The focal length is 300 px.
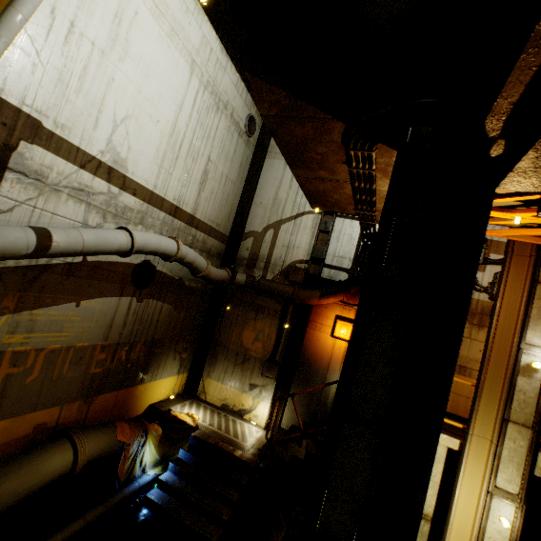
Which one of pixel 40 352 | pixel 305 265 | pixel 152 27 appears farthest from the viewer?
pixel 305 265

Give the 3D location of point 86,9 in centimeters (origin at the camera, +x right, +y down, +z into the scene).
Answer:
(-335, -475, 548)

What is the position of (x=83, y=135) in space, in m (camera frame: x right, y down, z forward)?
(-3.69, -2.66, 5.96)

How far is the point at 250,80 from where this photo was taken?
151 inches

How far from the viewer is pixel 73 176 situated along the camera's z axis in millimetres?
5975

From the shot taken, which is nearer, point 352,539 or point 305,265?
point 352,539

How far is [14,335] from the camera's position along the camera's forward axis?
5666 millimetres

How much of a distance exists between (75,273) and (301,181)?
206 inches

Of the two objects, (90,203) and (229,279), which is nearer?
(90,203)

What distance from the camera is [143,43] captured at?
263 inches

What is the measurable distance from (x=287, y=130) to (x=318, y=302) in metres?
6.39

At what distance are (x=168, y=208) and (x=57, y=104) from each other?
351cm

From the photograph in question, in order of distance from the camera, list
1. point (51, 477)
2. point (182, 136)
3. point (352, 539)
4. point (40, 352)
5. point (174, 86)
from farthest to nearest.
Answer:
point (182, 136) → point (174, 86) → point (40, 352) → point (51, 477) → point (352, 539)

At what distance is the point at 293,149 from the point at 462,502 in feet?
25.9

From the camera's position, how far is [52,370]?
6.53m

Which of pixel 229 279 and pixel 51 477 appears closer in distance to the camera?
pixel 51 477

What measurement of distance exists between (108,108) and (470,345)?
11165mm

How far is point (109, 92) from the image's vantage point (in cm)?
623

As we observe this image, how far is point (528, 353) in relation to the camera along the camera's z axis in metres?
6.48

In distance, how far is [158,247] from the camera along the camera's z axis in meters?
6.85

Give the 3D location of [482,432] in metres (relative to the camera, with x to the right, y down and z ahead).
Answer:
(4.47, 3.42, 6.49)

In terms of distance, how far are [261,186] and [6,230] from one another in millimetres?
9092

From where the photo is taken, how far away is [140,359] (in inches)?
354
